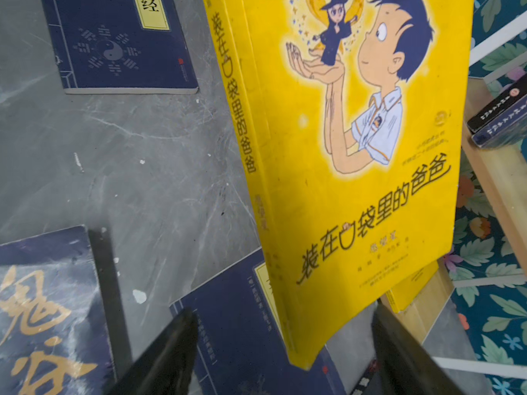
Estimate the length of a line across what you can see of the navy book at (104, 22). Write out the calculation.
Physical size ~ 14.1 cm
Edges: (50, 35), (174, 6)
Size in the image = sqrt((174 - 50)**2 + (35 - 6)**2) = 127 px
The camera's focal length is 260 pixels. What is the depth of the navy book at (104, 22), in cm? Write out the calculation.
Distance from the camera = focal length * physical size / size in the image = 260 * 14.1 / 127 = 28.9 cm
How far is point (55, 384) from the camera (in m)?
0.170
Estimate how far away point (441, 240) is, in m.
0.202
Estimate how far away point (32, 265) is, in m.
0.176
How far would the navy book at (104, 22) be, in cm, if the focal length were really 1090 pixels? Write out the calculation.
Distance from the camera = focal length * physical size / size in the image = 1090 * 14.1 / 127 = 121.0 cm
